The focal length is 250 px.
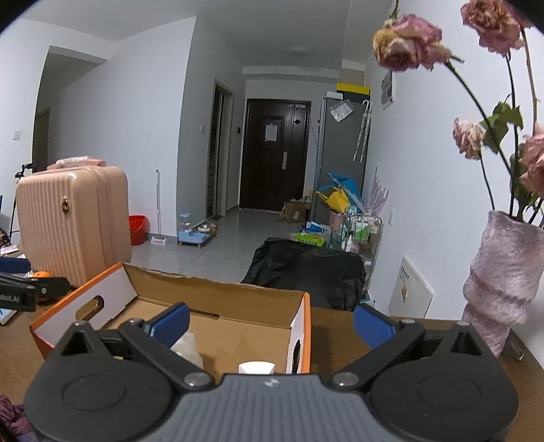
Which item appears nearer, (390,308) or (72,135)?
(390,308)

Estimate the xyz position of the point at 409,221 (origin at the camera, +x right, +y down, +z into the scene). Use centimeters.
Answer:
(73.9, -12.8, 123.2)

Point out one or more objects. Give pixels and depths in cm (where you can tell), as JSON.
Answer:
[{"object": "white wedge", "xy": [257, 367], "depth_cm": 27.3}, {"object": "box", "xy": [299, 326]}]

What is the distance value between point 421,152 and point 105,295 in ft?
4.574

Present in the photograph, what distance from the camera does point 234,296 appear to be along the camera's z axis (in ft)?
1.243

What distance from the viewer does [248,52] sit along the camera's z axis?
3026 mm

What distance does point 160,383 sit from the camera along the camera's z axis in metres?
0.051

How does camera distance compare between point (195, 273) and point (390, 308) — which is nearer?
point (390, 308)

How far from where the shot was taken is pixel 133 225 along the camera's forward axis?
2621 millimetres

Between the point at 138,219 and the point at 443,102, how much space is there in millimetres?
2992

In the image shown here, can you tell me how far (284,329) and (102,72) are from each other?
148.73 inches

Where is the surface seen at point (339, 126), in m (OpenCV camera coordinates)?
(0.730, -1.304, 2.490)

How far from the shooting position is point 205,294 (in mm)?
385

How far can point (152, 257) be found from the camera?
2.401 metres

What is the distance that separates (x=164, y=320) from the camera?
3.95 inches

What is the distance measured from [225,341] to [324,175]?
2576mm

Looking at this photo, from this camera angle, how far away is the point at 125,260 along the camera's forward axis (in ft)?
1.522

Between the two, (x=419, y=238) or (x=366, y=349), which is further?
(x=419, y=238)
